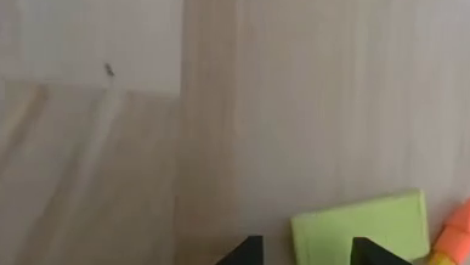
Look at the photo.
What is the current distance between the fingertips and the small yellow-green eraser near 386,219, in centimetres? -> 2.7
